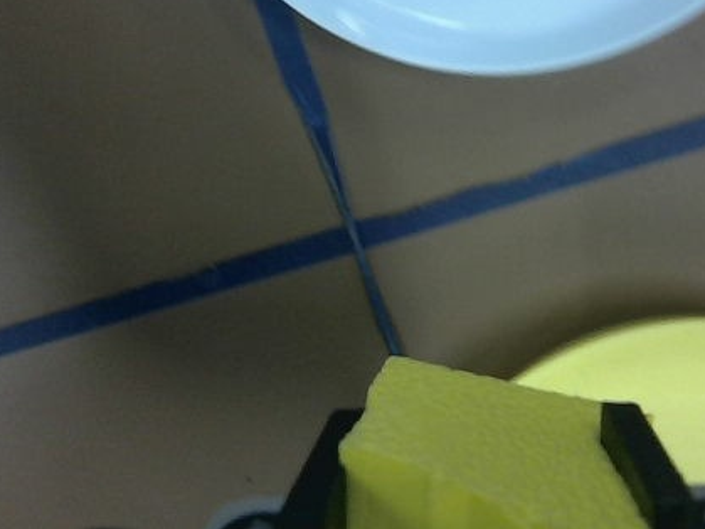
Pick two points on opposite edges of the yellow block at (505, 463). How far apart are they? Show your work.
Physical size ~ 4.7 cm
Endpoints: (340, 463), (613, 463)
Size in pixels = 613 - 340 = 273 px
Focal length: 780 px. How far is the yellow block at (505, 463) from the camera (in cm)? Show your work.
Distance from the camera = focal length * physical size / size in pixels = 780 * 4.7 / 273 = 13.4 cm
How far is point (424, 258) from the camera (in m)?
0.260
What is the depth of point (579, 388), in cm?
26.5
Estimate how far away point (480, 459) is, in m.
0.134
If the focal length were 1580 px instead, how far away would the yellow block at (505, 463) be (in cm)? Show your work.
Distance from the camera = focal length * physical size / size in pixels = 1580 * 4.7 / 273 = 27.2 cm
